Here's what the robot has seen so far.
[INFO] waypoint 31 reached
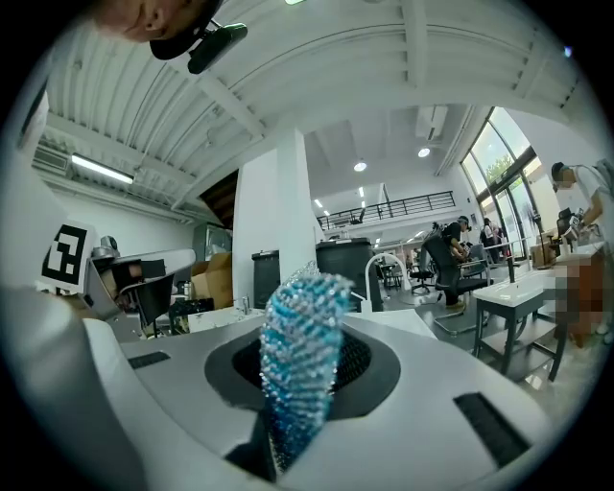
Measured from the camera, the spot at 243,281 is 1.61 meters away.
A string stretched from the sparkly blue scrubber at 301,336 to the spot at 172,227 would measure 4.58 meters.
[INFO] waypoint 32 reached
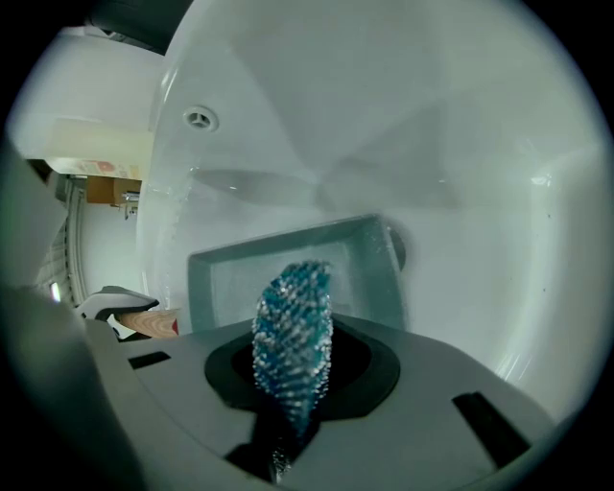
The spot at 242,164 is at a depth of 0.13 meters.
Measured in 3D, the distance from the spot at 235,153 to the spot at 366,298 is 0.18 meters.
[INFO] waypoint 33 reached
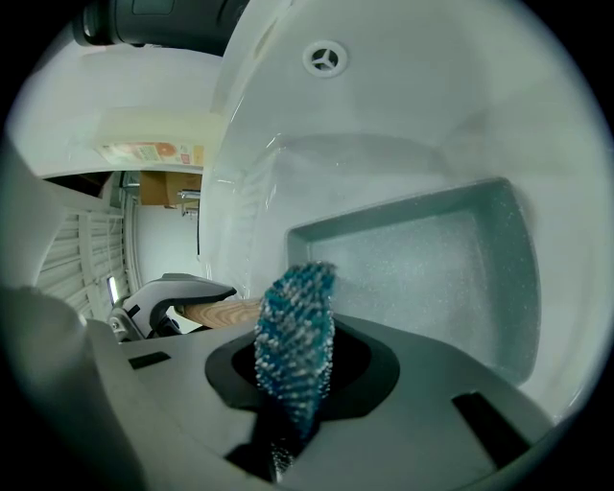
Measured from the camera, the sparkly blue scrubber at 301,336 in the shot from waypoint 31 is 0.06 meters away.
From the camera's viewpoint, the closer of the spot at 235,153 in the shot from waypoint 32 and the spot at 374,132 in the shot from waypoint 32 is the spot at 374,132 in the shot from waypoint 32.
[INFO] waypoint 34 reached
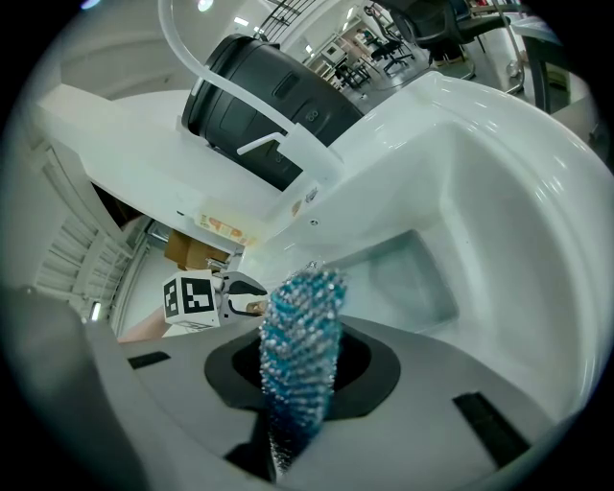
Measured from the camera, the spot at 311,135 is 0.19 meters away.
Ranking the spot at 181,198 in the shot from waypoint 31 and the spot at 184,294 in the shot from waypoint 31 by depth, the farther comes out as the spot at 181,198 in the shot from waypoint 31.
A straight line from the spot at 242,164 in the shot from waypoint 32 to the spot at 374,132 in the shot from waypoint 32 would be 0.12 meters long.
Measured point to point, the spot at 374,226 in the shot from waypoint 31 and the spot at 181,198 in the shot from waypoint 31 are 6.00 meters apart.
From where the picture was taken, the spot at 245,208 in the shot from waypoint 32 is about 0.18 meters away.
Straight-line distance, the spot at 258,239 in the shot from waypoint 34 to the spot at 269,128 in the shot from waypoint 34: 0.47 meters.
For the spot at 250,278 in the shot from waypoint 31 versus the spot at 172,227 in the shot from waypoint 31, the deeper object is the spot at 172,227 in the shot from waypoint 31.
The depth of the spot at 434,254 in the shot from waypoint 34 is 0.20 meters.
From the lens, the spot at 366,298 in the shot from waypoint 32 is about 0.12 meters away.
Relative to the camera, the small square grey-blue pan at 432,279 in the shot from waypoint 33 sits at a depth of 0.09 meters.
